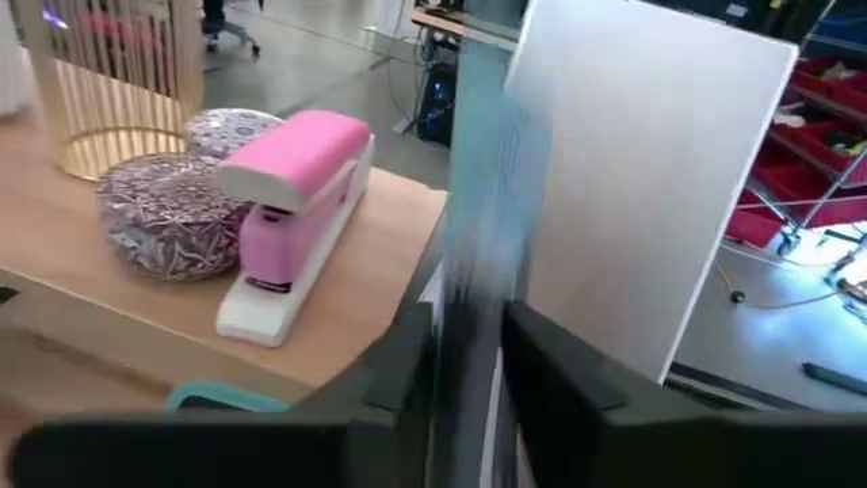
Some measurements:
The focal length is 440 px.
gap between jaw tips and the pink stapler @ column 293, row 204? 82 millimetres
